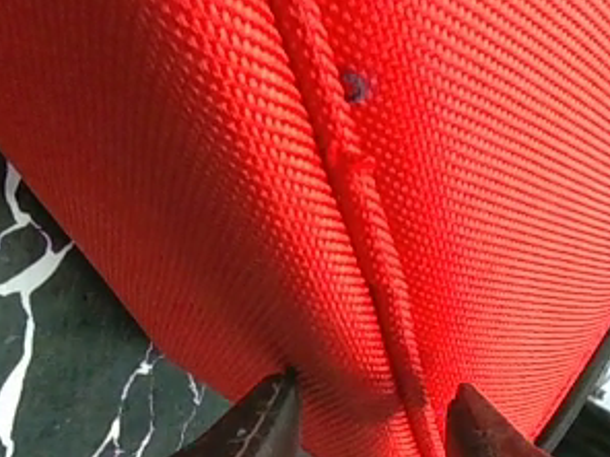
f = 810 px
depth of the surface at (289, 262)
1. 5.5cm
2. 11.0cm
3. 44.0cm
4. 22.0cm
2
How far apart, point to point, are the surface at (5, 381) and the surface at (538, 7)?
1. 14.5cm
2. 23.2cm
1
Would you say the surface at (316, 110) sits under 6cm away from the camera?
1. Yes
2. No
2
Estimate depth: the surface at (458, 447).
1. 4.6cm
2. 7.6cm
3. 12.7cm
3
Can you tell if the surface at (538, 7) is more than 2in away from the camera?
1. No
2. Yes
2
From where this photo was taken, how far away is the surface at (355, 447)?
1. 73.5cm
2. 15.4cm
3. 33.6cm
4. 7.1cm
2
